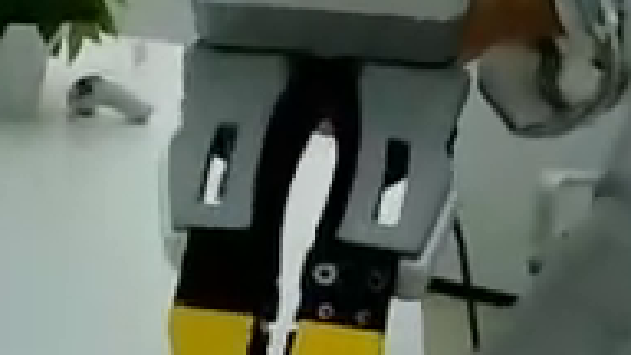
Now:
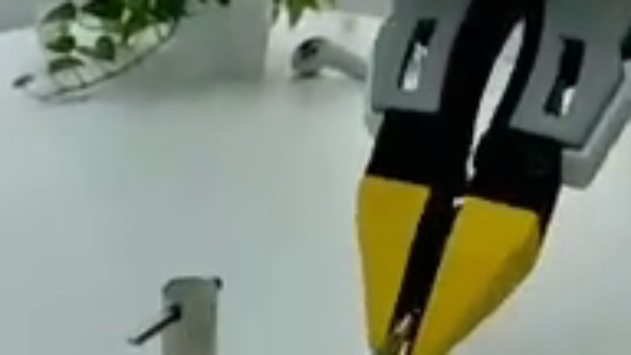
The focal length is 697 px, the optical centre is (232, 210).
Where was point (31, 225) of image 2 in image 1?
out of view
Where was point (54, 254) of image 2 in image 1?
out of view
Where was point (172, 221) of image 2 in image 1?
out of view
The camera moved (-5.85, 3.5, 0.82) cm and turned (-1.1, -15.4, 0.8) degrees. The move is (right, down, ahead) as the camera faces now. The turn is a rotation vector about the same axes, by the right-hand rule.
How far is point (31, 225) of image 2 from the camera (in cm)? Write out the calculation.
In image 1: out of view, so can't triangulate
Depth by eye ~ 44.1 cm
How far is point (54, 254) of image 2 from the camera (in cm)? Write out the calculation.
In image 1: out of view, so can't triangulate
Depth by eye ~ 40.3 cm
